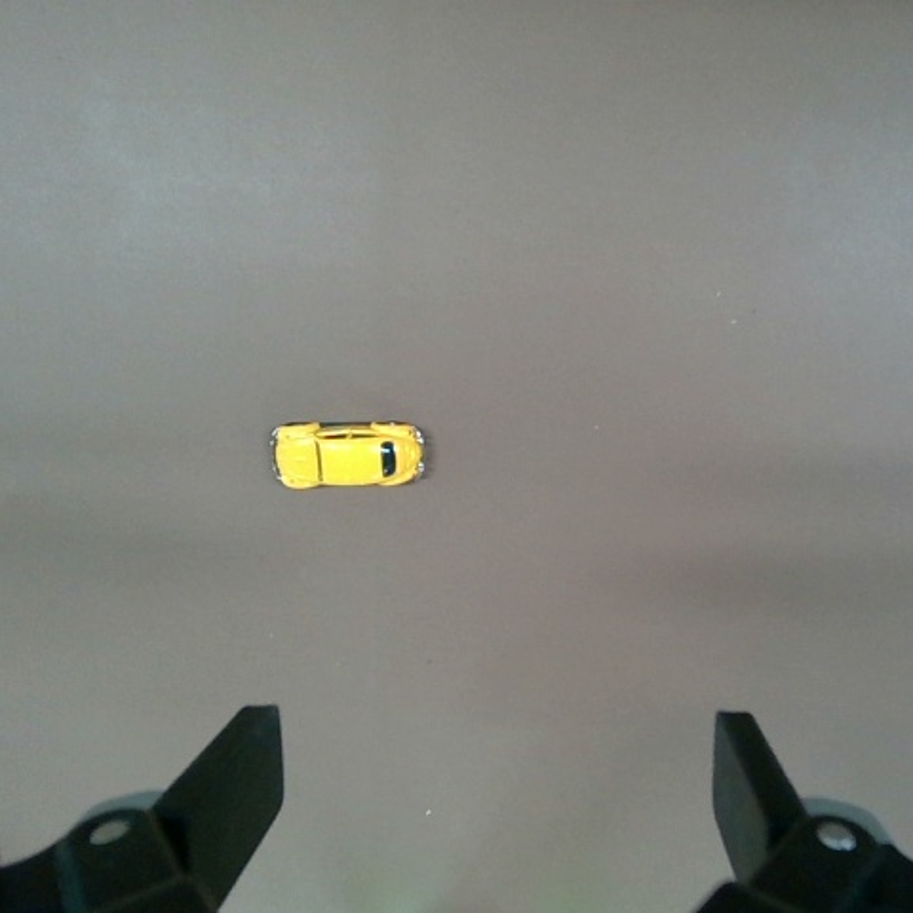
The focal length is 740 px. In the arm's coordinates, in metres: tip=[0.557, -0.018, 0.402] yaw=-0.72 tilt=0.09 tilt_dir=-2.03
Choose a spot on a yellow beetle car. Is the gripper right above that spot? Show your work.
Yellow beetle car: at (316, 455)
Where the gripper would land: (520, 435)
Offset right in the image ≈ -0.147 m
Offset up in the image ≈ -0.009 m
Image right, in the arm's axes = (cos(yaw), sin(yaw)) = (cos(-0.72), sin(-0.72)) = (0.752, -0.659)
Image up, in the arm's axes = (-sin(yaw), cos(yaw)) = (0.659, 0.752)
Move = offset right * image right + offset up * image up = -0.147 * (0.752, -0.659) + (-0.009) * (0.659, 0.752) = (-0.116, 0.090) m
New position = tip + move = (0.557, -0.018) + (-0.116, 0.090) = (0.441, 0.072) m
Distance to move = sqrt((-0.116)^2 + 0.090^2) = 0.147 m
Lined up (within 0.02 m)? 0.147 >= 0.02, so no
